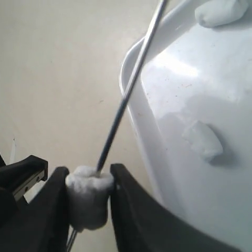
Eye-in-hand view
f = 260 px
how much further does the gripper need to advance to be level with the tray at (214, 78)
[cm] 7.1 cm
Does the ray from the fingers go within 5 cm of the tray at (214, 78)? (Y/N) N
